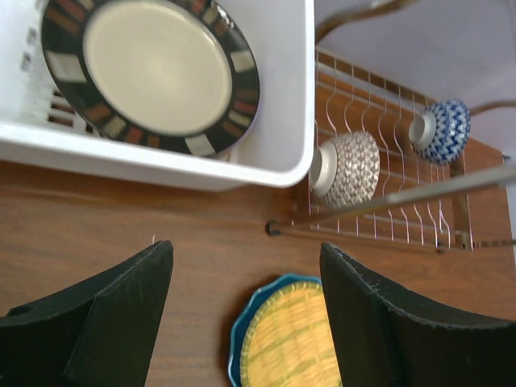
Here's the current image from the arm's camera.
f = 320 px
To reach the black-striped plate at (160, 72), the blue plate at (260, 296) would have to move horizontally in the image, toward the left.
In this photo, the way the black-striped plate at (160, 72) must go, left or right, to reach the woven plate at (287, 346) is right.
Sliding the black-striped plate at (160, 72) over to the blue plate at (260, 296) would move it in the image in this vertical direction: down.
